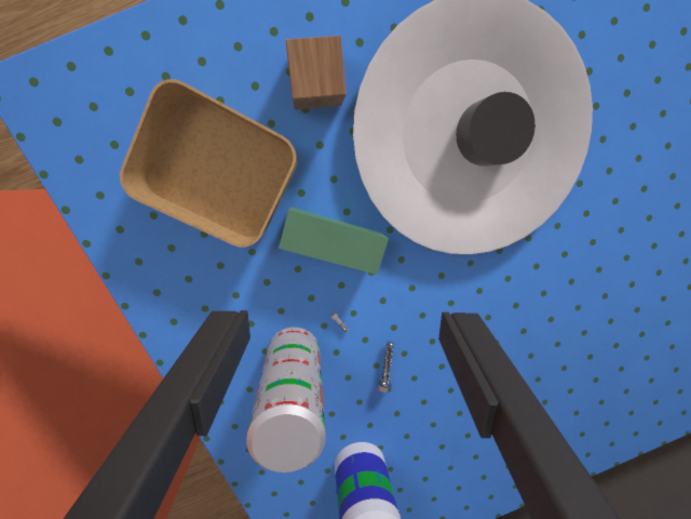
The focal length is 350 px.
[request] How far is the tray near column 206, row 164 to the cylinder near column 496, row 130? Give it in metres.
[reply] ~0.256 m
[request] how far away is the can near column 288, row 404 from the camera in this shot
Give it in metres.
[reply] ~0.230 m
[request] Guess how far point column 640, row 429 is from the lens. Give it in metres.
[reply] ~0.435 m
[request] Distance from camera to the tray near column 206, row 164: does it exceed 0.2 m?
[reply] Yes
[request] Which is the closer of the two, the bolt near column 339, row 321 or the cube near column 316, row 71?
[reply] The cube
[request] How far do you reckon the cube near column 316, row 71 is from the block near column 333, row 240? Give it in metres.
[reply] ~0.133 m
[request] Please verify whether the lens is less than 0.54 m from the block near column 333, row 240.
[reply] Yes
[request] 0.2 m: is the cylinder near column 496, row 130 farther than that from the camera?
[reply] Yes
